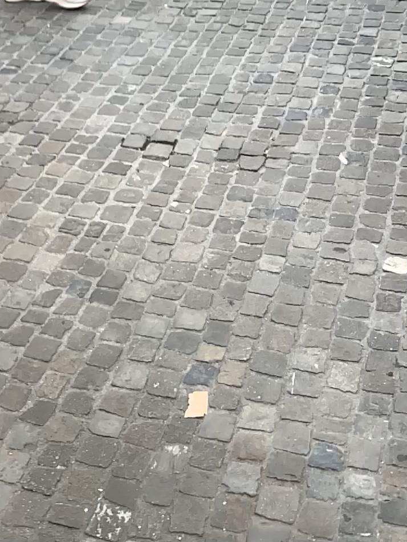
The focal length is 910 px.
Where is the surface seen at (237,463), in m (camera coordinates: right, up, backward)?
(0.09, -0.50, -2.39)

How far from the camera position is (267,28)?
4.57 meters

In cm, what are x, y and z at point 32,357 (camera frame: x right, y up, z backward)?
(-51, -26, -272)

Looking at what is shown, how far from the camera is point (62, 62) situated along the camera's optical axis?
14.1ft

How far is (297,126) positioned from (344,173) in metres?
0.40

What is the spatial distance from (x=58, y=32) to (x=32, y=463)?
9.19 feet

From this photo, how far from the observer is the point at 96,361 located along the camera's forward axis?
270cm

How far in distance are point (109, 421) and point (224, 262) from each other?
76 cm

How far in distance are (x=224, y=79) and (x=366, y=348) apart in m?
1.83

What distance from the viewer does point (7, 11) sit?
481 centimetres

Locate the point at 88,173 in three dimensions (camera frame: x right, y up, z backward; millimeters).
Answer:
(-450, 381, -3519)

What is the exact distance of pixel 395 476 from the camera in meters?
2.35

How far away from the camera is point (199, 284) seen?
297 centimetres

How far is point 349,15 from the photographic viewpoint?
4678 mm

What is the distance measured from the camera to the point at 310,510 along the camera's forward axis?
7.45ft

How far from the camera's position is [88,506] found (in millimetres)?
2300
